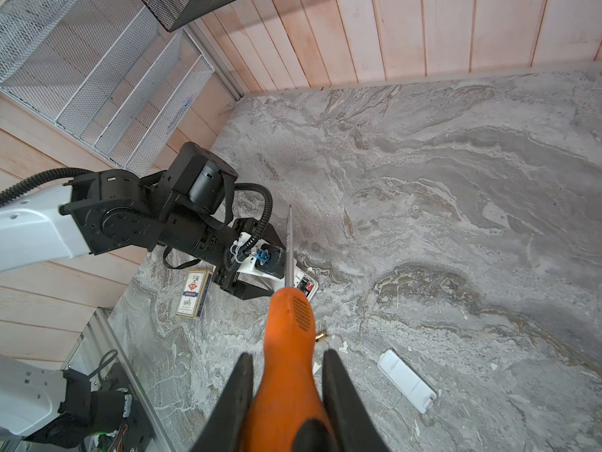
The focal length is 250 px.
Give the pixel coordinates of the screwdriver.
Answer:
(289, 320)

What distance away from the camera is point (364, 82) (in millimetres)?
567

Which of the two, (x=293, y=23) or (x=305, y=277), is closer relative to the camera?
(x=305, y=277)

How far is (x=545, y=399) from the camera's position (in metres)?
0.248

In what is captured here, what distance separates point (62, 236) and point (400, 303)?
382 millimetres

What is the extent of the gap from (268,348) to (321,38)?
0.607 m

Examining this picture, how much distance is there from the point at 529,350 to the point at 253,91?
82.8cm

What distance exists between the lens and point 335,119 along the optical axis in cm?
53.1

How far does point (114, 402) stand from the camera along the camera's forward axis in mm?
438

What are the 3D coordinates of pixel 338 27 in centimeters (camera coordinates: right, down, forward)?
(7.1, -36.4, 49.5)

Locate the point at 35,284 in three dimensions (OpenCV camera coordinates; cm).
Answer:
(-63.1, 13.1, 55.4)

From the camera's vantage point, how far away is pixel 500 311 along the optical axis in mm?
286

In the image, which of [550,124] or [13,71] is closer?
[550,124]

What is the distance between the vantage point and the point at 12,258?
221 mm

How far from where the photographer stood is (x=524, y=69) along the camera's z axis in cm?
39.5

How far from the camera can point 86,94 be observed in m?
0.487

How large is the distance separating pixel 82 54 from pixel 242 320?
0.634 meters

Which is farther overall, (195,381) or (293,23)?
(293,23)
